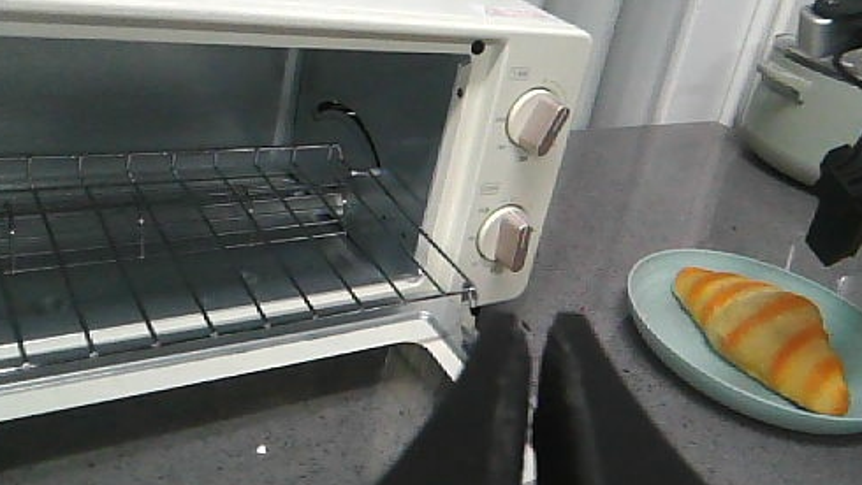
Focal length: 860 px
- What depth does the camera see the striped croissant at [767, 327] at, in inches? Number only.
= 22.3
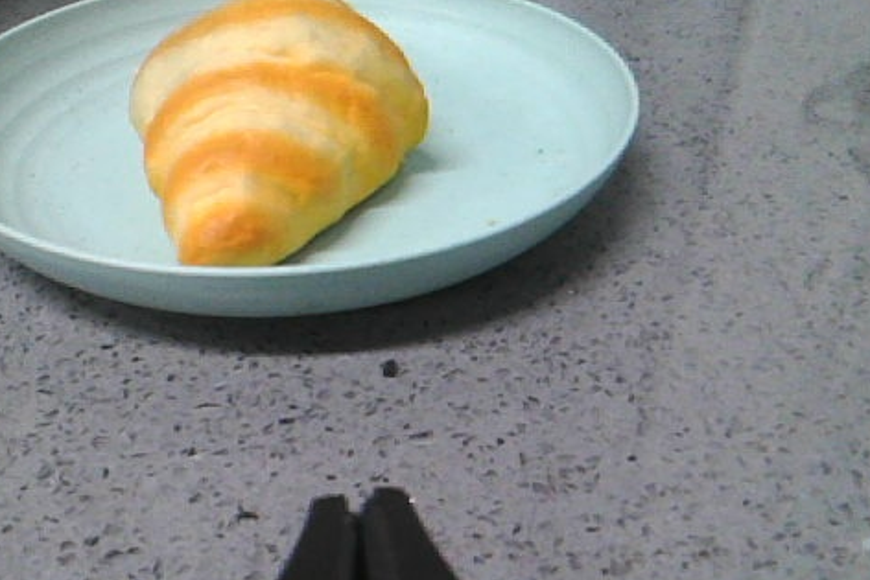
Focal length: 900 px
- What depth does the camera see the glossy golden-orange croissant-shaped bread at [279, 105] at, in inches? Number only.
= 9.0
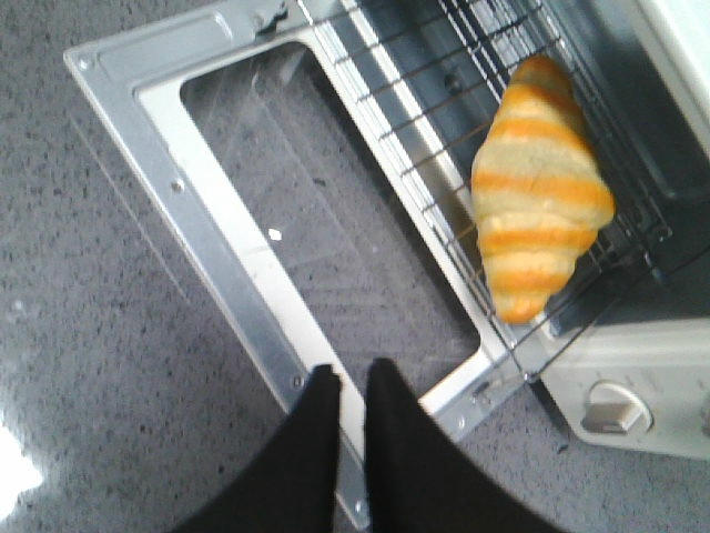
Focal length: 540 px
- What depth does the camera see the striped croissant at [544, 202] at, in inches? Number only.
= 10.8
